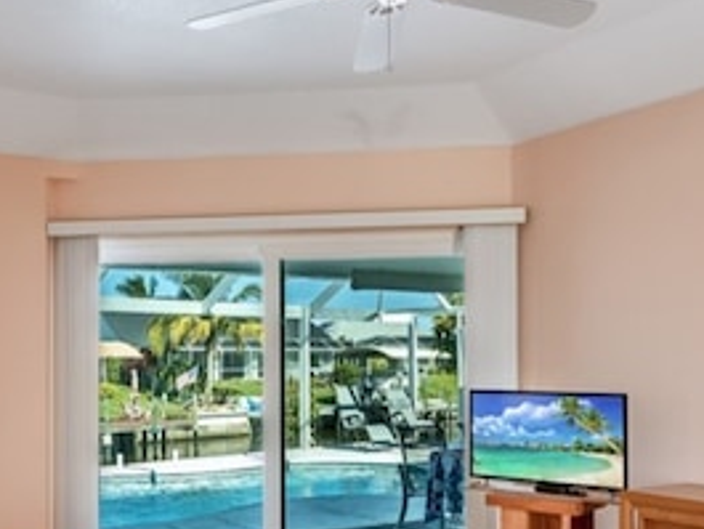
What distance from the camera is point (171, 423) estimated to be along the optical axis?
5335 mm

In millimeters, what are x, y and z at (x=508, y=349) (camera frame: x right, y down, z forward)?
(846, 490, 5124)

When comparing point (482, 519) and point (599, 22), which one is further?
point (482, 519)

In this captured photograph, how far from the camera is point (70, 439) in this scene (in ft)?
16.3

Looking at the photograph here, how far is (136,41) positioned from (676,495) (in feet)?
10.1

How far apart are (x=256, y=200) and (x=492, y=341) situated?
1555 millimetres

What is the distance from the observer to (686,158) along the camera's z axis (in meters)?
4.46

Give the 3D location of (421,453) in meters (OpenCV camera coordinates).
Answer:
(0.39, 1.13, 5.34)

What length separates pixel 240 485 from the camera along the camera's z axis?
534cm

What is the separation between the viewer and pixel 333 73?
4719 millimetres

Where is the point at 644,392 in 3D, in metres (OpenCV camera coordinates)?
(1.39, 0.64, 4.56)

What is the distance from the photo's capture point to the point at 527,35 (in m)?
4.32

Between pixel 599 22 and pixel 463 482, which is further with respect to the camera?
pixel 463 482

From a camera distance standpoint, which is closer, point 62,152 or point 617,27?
point 617,27

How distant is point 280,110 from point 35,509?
104 inches

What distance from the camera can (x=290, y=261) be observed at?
5.33 meters

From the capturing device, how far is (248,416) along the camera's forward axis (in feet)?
17.5

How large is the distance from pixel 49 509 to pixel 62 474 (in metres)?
0.21

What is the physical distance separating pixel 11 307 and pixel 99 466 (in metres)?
1.07

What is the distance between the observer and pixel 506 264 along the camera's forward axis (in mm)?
5153

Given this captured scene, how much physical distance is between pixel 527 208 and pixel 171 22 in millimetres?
2264
